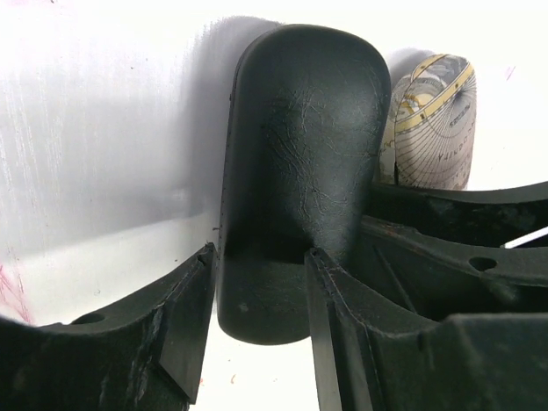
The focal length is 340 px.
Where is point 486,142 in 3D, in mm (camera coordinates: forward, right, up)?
(278, 174, 51)

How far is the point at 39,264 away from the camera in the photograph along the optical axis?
0.139 meters

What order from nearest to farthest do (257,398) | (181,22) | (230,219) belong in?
(181,22) → (230,219) → (257,398)

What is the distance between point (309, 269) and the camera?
0.419ft

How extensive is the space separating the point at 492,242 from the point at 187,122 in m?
0.157

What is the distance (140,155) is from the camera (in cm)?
13.9

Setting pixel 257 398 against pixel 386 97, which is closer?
pixel 386 97

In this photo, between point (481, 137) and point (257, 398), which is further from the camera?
point (257, 398)

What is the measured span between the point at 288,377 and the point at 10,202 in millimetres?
262

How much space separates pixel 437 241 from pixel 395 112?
69mm

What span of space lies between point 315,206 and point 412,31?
0.371 feet

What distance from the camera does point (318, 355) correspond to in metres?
0.106

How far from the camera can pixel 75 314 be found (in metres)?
0.159

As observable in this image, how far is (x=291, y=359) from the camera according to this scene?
29.0cm

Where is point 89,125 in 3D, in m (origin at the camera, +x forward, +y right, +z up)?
(0.123, -0.066, 0.029)

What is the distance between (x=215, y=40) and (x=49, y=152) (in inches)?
2.86

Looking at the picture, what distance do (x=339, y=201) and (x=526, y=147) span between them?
281 millimetres

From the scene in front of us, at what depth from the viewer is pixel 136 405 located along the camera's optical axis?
6.7 centimetres

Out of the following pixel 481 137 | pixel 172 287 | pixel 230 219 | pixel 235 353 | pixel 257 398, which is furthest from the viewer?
pixel 257 398

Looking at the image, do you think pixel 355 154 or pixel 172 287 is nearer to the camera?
pixel 172 287

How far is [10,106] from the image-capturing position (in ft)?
0.359

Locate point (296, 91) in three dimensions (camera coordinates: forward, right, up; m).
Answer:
(0.122, 0.008, 0.040)

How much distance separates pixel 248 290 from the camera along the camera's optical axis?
0.513 ft
